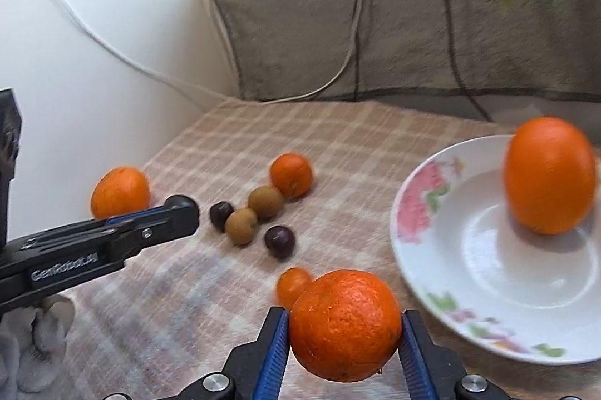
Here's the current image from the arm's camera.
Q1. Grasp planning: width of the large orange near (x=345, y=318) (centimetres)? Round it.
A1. Approximately 4 cm.

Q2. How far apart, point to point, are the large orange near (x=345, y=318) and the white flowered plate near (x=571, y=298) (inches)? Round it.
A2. That's roughly 6 in.

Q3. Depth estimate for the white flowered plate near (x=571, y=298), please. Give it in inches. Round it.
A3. Roughly 6 in.

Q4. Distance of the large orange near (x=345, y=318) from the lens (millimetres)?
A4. It's 102 mm away.

